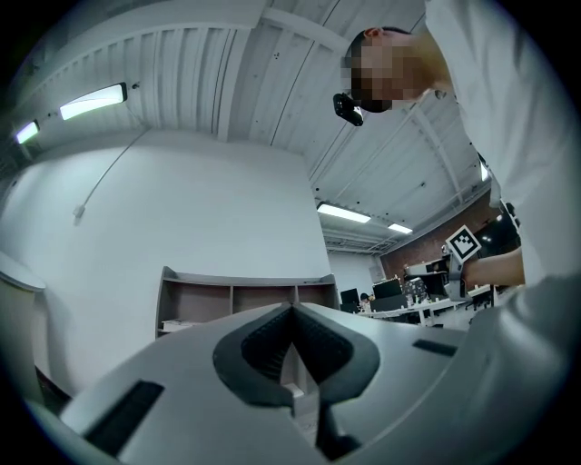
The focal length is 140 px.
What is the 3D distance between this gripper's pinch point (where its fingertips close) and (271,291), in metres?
0.683

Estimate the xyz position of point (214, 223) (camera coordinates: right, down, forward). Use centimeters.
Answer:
(-46.1, -6.6, 78.3)

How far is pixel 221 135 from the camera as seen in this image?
1181 mm

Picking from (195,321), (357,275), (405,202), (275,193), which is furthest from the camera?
(357,275)

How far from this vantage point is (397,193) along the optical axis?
8.092 feet

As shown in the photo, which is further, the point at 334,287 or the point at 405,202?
the point at 405,202

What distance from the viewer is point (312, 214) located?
3.863 feet

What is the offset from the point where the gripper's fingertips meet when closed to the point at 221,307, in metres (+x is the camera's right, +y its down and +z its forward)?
(-0.338, 0.305, 0.476)

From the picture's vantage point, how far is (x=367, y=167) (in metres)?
1.924

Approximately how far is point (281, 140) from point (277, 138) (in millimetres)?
62

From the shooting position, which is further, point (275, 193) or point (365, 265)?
point (365, 265)

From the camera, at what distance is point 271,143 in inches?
60.43

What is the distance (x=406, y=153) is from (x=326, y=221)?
210.8cm

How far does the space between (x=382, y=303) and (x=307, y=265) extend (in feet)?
8.168

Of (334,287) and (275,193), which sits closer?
(334,287)

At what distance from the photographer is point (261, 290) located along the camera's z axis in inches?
28.00

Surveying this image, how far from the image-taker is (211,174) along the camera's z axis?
0.955 metres

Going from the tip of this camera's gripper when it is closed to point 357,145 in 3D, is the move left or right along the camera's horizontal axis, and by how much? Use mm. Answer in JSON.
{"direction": "right", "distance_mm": 944}

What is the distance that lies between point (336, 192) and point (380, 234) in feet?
9.304

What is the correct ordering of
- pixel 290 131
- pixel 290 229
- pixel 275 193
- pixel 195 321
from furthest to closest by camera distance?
1. pixel 290 131
2. pixel 275 193
3. pixel 290 229
4. pixel 195 321

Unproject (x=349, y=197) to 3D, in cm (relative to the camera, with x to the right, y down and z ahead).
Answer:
(118.7, -73.7, 253.6)

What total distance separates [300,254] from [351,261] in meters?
4.503

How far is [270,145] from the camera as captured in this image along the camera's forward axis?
1.552m

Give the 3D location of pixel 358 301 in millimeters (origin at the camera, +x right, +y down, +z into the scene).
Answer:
(1709, 1676, 2985)

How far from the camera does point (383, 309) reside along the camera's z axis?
2.205 meters

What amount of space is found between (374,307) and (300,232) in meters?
2.690

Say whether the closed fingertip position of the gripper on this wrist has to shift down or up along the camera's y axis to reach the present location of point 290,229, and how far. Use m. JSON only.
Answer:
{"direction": "up", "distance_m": 0.092}
